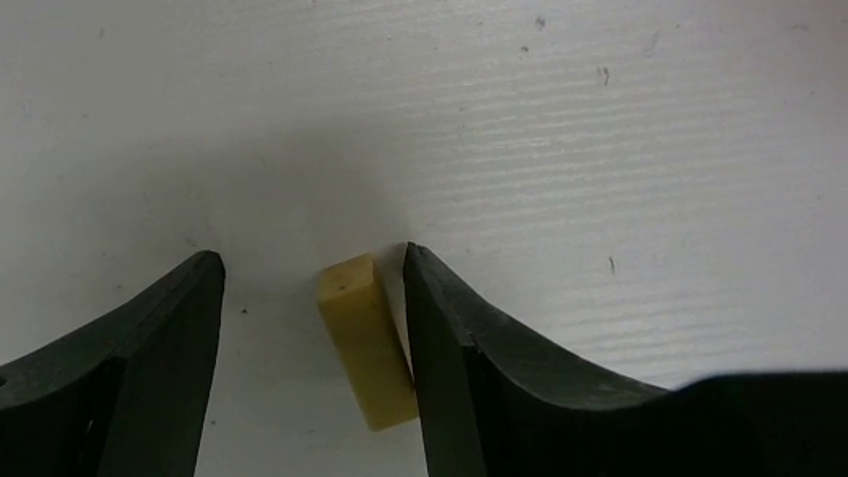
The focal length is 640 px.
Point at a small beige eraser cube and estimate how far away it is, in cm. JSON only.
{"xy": [352, 295], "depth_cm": 13.8}
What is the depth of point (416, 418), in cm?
14.6
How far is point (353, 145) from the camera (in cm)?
14.5
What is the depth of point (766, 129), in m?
0.14
